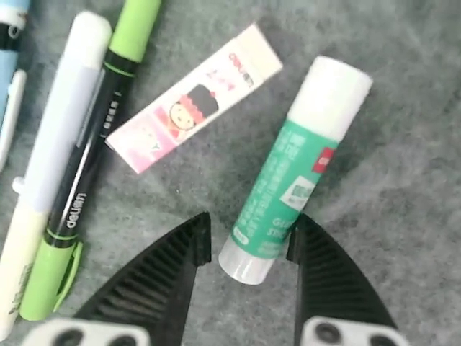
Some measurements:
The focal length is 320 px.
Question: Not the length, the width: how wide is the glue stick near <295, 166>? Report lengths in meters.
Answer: Roughly 0.019 m.

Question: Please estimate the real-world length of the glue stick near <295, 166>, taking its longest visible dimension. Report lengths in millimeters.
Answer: Around 81 mm long.

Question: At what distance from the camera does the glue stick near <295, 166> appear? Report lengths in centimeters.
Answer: 10.5 cm.

